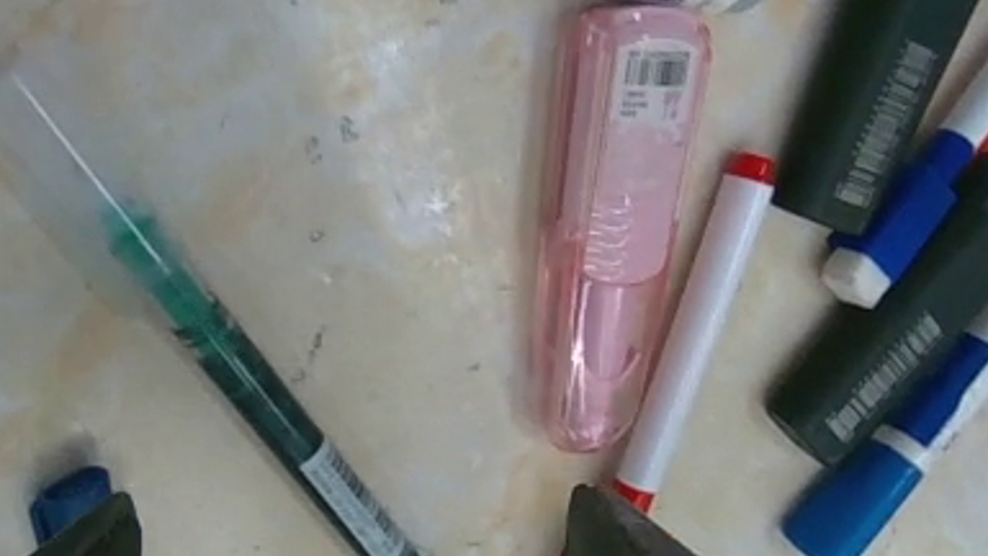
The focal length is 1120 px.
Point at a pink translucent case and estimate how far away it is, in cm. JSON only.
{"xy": [623, 217], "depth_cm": 20.3}
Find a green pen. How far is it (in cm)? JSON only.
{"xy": [279, 413], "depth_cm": 19.5}
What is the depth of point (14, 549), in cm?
19.5
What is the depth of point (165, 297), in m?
0.18
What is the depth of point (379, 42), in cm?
18.9
